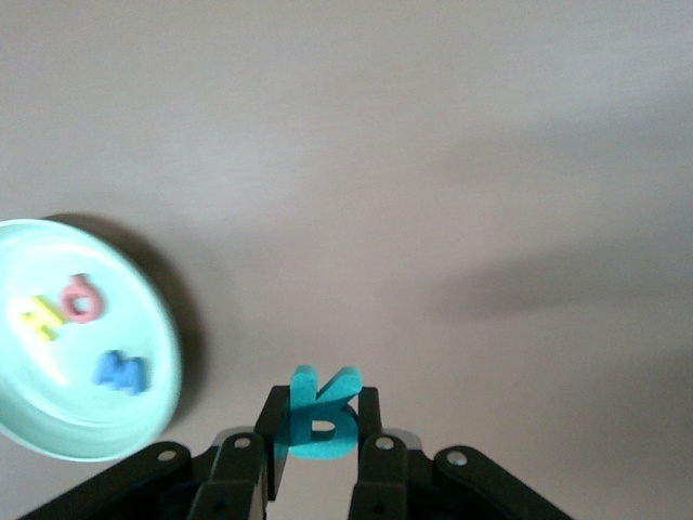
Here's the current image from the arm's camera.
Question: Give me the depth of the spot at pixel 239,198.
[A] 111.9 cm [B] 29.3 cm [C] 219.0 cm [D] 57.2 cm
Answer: B

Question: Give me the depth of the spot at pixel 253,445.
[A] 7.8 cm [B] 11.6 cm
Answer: B

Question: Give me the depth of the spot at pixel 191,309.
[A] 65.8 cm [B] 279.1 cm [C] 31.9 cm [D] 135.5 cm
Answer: C

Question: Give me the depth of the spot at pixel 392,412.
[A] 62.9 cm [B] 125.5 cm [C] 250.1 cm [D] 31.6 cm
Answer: D

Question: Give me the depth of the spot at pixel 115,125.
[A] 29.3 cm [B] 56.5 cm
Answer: A

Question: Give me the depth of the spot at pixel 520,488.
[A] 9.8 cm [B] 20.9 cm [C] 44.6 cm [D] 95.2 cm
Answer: A

